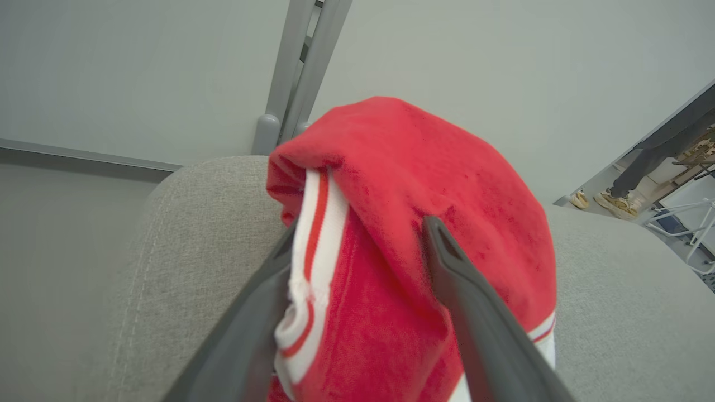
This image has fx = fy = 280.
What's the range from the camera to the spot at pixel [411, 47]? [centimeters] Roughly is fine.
46cm
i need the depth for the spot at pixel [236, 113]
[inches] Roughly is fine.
19in
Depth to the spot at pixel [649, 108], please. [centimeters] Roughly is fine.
64cm
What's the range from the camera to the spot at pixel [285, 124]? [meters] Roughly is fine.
0.52m
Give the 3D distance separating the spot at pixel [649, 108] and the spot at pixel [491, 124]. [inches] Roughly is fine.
17in
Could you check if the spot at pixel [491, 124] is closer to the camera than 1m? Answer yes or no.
Yes
